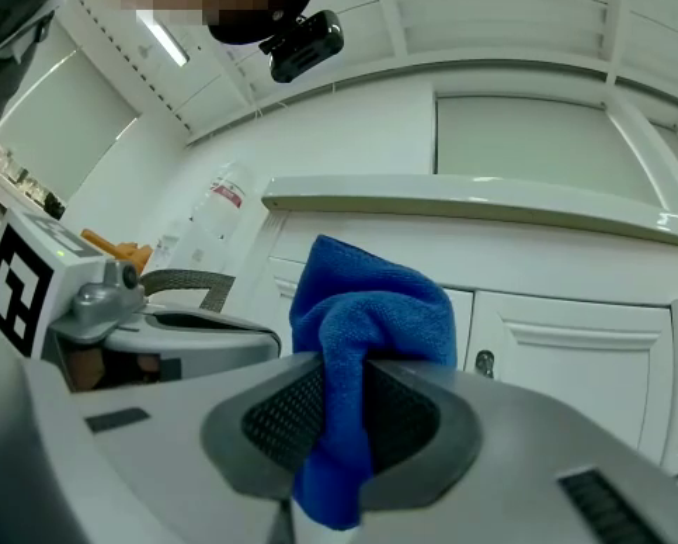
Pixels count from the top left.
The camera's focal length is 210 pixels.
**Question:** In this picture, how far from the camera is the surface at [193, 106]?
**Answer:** 234.3 cm

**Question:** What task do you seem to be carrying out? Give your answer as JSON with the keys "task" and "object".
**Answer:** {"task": "holding or moving a cloth, perhaps to wipe or fold it", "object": "blue cloth"}

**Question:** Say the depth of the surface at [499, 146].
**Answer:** 97.7 cm

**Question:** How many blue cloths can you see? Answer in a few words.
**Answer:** Just one.

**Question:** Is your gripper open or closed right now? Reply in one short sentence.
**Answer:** My gripper is closed around the item between its fingers.

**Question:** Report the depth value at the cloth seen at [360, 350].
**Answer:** 9.8 cm

